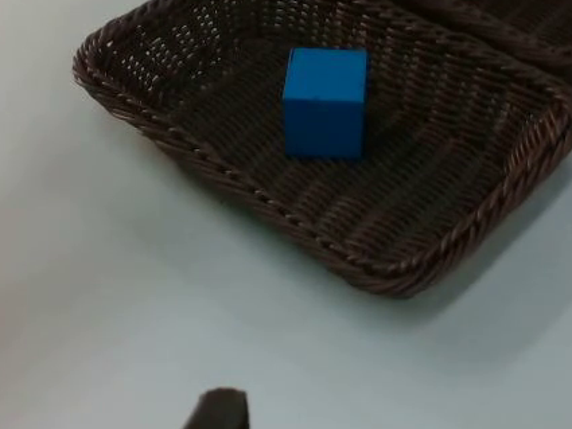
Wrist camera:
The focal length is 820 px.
**Question:** Can you tell if point (388, 242) is more than 0.84m away from the camera?
**Answer:** no

**Question:** How far into the scene is point (545, 102), counting from the camera (meters)?
**Answer:** ~0.494m

**Question:** The blue cube located at (325, 101) closer than 0.8m to the lens?
**Answer:** yes

